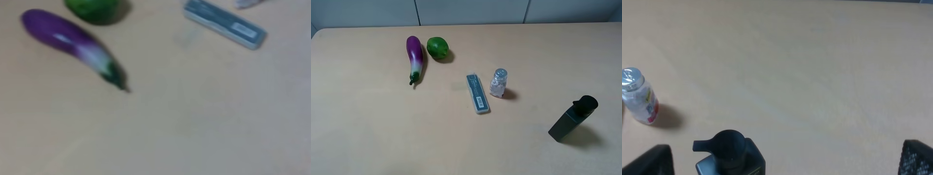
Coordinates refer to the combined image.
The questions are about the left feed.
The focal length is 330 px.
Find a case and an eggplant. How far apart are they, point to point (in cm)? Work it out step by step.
Case: pixel (225, 23), depth ≈ 48.4 cm
Eggplant: pixel (73, 43), depth ≈ 47.1 cm
Offset in the image plane ≈ 22.0 cm
Depth offset = 48.4 − 47.1 = 1.3 cm
Straight-line distance = √(offset in the image plane² + depth offset²) = √(22.0² + 1.3²) = 22.0 cm
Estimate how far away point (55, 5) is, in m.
0.533
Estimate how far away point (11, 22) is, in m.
0.528
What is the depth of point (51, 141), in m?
0.465
